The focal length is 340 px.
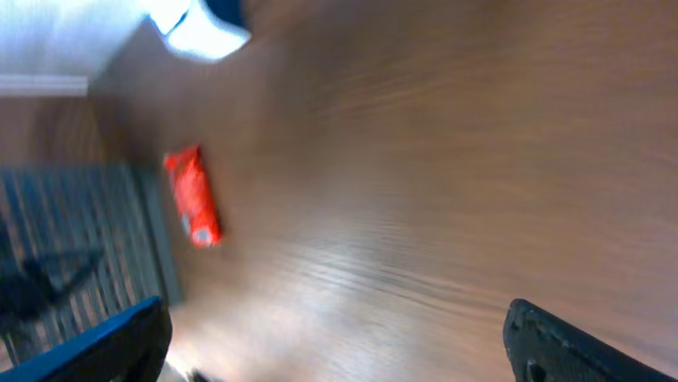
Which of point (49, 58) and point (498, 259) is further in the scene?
point (49, 58)

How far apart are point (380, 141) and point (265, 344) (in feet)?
1.251

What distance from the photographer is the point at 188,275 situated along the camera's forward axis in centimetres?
69.8

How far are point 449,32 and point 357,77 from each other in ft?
0.291

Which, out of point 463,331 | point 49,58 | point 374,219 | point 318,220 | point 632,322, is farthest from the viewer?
point 49,58

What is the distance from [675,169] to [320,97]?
0.859ft

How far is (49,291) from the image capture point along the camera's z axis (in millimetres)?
393

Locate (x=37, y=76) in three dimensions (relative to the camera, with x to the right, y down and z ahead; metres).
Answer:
(-0.754, -0.284, 0.860)

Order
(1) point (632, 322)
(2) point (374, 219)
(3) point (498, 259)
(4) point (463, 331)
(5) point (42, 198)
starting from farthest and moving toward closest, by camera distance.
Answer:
1. (5) point (42, 198)
2. (2) point (374, 219)
3. (4) point (463, 331)
4. (3) point (498, 259)
5. (1) point (632, 322)

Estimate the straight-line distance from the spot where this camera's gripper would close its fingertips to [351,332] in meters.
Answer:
0.302

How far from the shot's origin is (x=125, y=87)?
0.765 metres

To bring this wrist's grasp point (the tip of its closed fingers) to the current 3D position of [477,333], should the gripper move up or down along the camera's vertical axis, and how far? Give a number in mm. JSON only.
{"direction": "down", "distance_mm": 77}

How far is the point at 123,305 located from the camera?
66.1 centimetres

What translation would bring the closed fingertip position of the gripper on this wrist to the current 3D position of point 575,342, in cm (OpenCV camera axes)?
(4.9, -0.4, -2.6)

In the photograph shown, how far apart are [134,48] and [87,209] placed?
0.328m

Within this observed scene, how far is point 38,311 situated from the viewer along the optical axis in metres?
0.388

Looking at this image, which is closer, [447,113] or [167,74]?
[447,113]

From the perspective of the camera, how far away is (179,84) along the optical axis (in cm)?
56.1

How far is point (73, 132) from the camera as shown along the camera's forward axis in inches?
36.04

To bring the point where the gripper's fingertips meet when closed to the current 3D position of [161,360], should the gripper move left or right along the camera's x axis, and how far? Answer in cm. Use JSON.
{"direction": "left", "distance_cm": 4.7}

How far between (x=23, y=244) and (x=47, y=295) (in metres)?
0.242

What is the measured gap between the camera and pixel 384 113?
28.8 cm

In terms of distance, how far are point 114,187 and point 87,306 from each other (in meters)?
0.220

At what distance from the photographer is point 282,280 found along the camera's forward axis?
449mm

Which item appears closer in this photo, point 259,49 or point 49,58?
point 259,49

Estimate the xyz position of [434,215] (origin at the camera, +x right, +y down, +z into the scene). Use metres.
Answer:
(0.078, 0.021, 0.272)

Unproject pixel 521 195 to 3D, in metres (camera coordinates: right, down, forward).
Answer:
(0.122, 0.004, 0.224)
